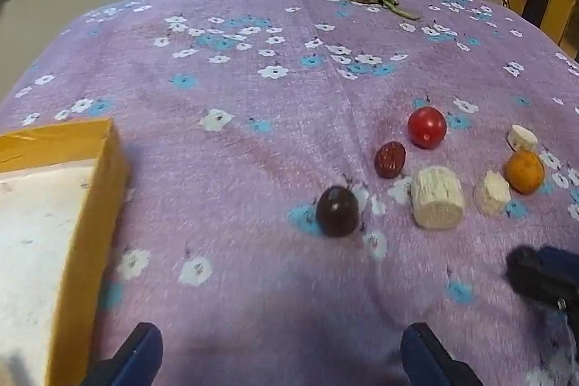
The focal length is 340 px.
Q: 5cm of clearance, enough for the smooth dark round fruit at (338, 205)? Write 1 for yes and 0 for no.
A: 1
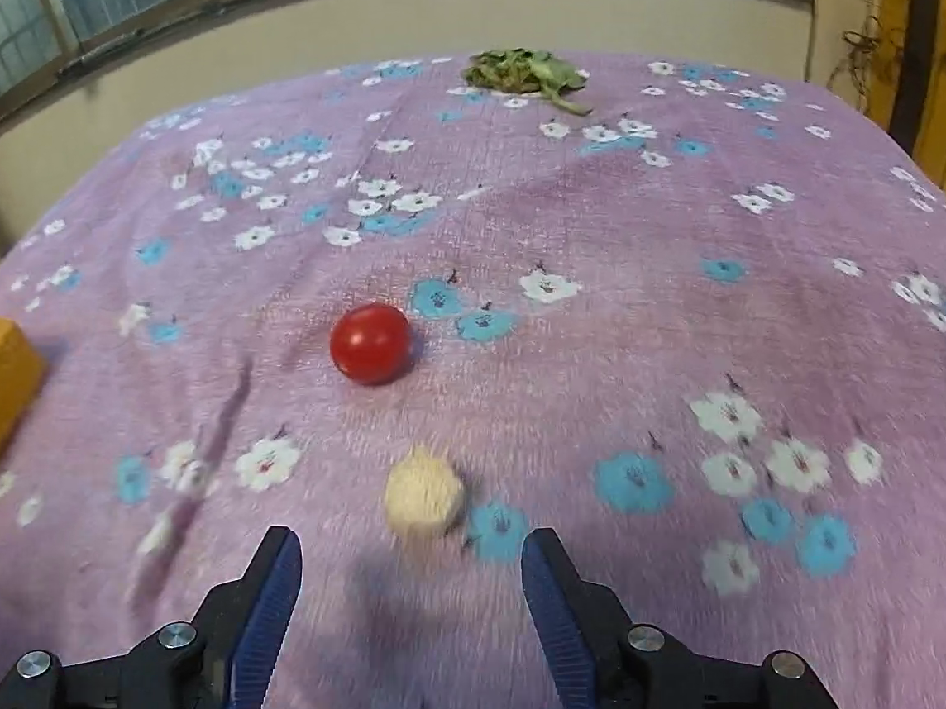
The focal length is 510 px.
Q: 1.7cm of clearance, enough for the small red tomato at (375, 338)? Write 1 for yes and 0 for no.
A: 0
